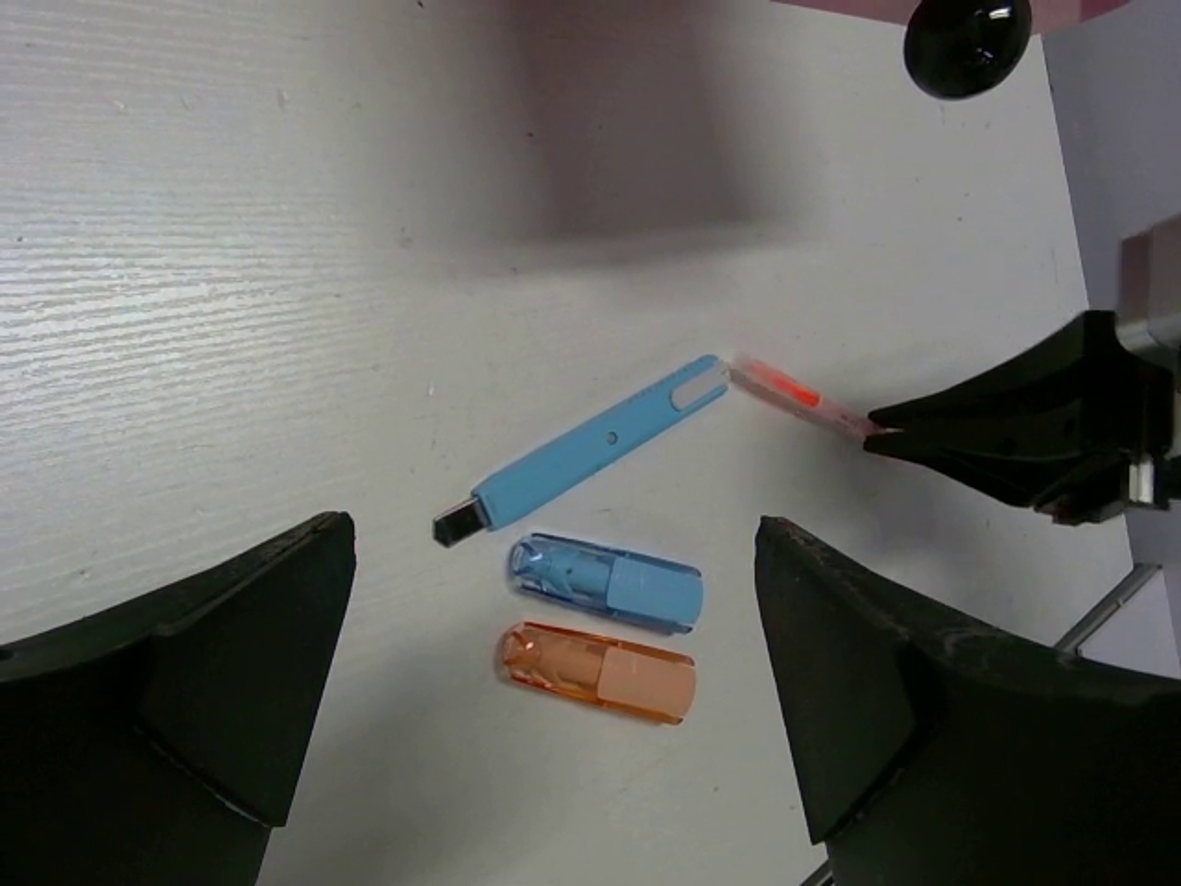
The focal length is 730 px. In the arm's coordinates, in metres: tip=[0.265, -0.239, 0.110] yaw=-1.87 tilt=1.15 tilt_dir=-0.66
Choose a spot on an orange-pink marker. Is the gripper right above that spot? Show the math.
Orange-pink marker: at (751, 373)
Where the gripper would land: (372, 537)
Error right in the image ≈ 0.174 m
Error up in the image ≈ 0.076 m
Image right, in the arm's axes = (cos(yaw), sin(yaw)) = (cos(-1.87), sin(-1.87)) = (-0.295, -0.956)
Image up, in the arm's axes = (-sin(yaw), cos(yaw)) = (0.956, -0.295)
Move = error right × image right + error up × image up = 0.174 × (-0.295, -0.956) + 0.076 × (0.956, -0.295) = (0.021, -0.189) m
New position = tip + move = (0.265, -0.239) + (0.021, -0.189) = (0.286, -0.428) m
Length of the move = √(0.021² + (-0.189)²) = 0.190 m
Lined up (within 0.02 m)? 0.190 ≥ 0.02, so no
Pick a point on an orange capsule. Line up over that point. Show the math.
Orange capsule: at (646, 682)
Where the gripper would land: (372, 537)
Error right in the image ≈ 0.103 m
Error up in the image ≈ -0.053 m
Image right, in the arm's axes = (cos(yaw), sin(yaw)) = (cos(-1.87), sin(-1.87)) = (-0.295, -0.956)
Image up, in the arm's axes = (-sin(yaw), cos(yaw)) = (0.956, -0.295)
Move = error right × image right + error up × image up = 0.103 × (-0.295, -0.956) + (-0.053) × (0.956, -0.295) = (-0.081, -0.083) m
New position = tip + move = (0.265, -0.239) + (-0.081, -0.083) = (0.184, -0.322) m
Length of the move = √((-0.081)² + (-0.083)²) = 0.116 m
Lined up before moving (within 0.02 m)? 0.116 ≥ 0.02, so no
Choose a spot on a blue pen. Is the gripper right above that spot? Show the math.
Blue pen: at (600, 442)
Where the gripper would land: (372, 537)
Error right in the image ≈ 0.082 m
Error up in the image ≈ 0.036 m
Image right, in the arm's axes = (cos(yaw), sin(yaw)) = (cos(-1.87), sin(-1.87)) = (-0.295, -0.956)
Image up, in the arm's axes = (-sin(yaw), cos(yaw)) = (0.956, -0.295)
Move = error right × image right + error up × image up = 0.082 × (-0.295, -0.956) + 0.036 × (0.956, -0.295) = (0.010, -0.089) m
New position = tip + move = (0.265, -0.239) + (0.010, -0.089) = (0.275, -0.328) m
Length of the move = √(0.010² + (-0.089)²) = 0.090 m
Lined up (within 0.02 m)? 0.090 ≥ 0.02, so no
